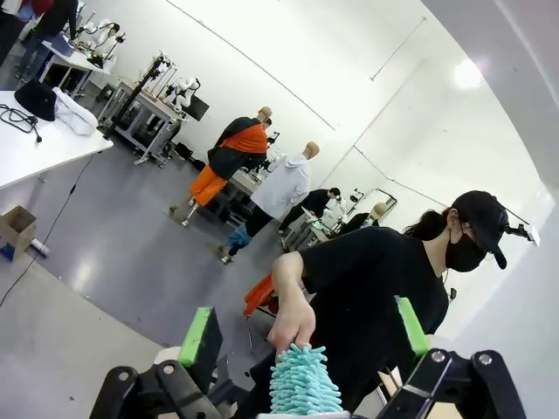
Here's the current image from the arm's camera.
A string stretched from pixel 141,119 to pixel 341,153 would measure 3.60 m.
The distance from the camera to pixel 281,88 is 5.39 m.
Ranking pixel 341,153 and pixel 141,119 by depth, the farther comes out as pixel 341,153.
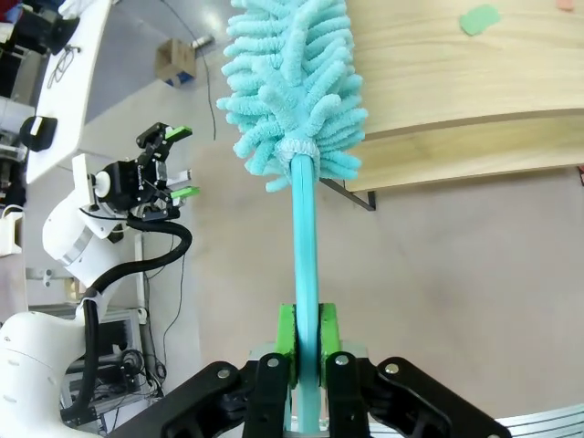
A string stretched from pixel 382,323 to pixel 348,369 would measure 0.47 m.
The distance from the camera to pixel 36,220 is 2.88 m.
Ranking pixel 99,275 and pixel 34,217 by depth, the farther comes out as pixel 34,217.
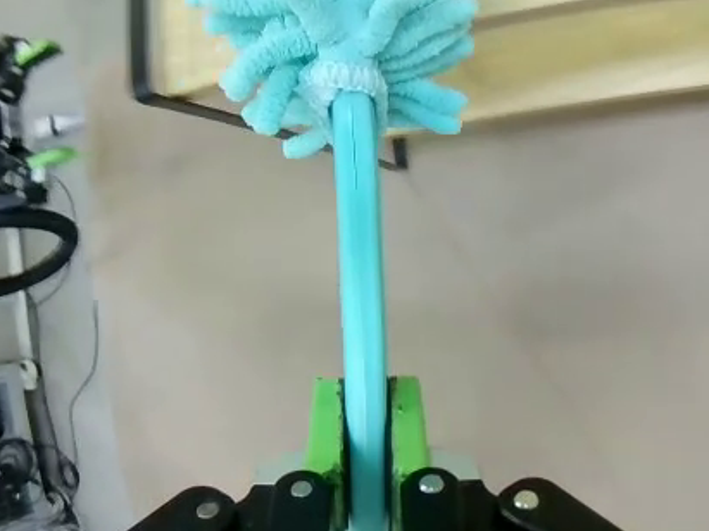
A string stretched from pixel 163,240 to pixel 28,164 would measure 0.22 m.
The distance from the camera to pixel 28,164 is 0.48 m.
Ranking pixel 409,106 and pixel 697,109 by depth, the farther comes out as pixel 697,109.
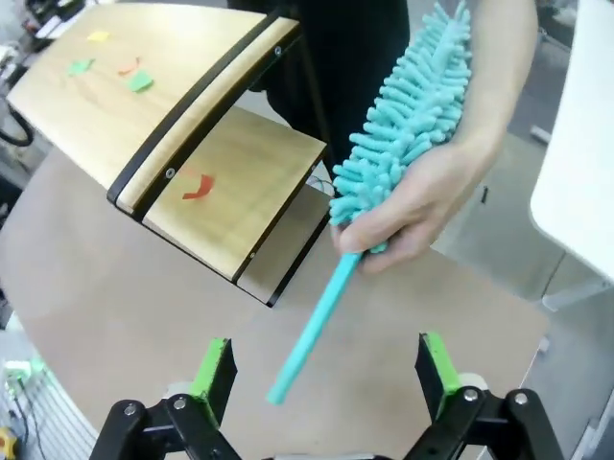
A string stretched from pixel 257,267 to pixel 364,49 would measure 0.39 m.
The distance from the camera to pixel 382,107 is 0.25 m.
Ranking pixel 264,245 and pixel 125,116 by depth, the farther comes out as pixel 264,245.
